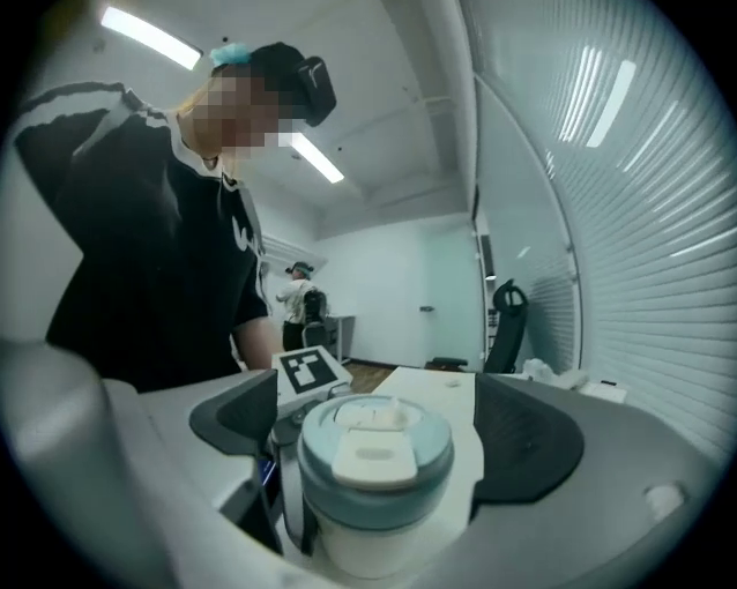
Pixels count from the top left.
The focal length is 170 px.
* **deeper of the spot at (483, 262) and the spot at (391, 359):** The spot at (391, 359)
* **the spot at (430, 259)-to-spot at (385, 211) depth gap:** 0.44 m
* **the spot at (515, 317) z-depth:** 0.62 m
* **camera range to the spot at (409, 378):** 0.58 m
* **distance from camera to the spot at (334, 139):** 1.95 m
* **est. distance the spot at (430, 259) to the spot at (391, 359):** 1.69 m
